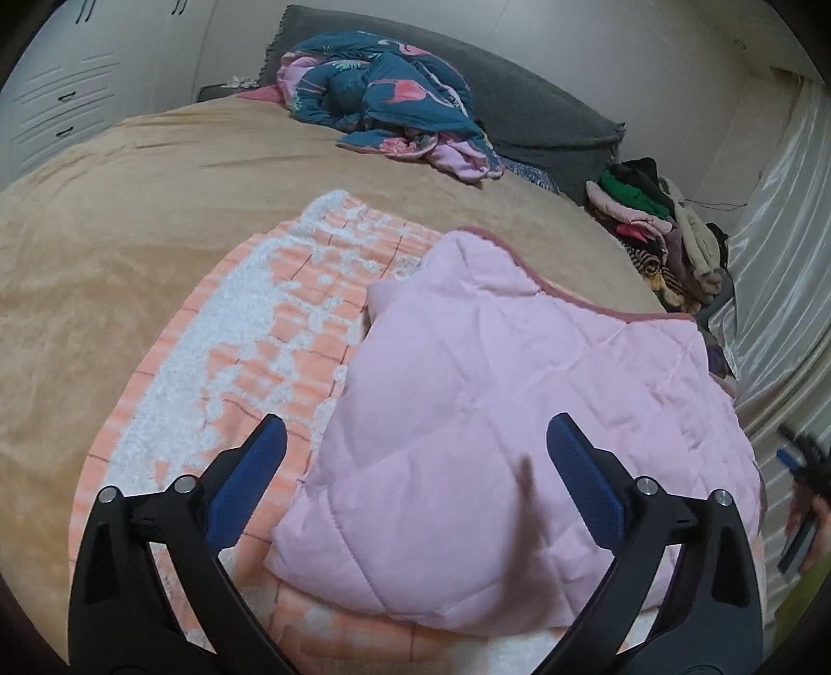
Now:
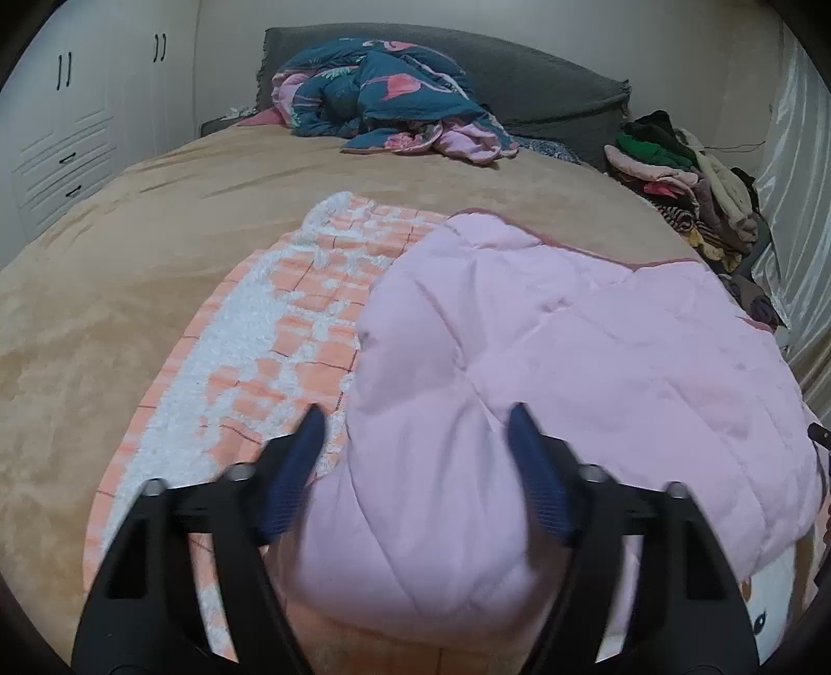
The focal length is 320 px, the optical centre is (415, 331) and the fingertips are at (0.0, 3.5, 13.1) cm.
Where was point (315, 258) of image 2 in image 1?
[313, 253]
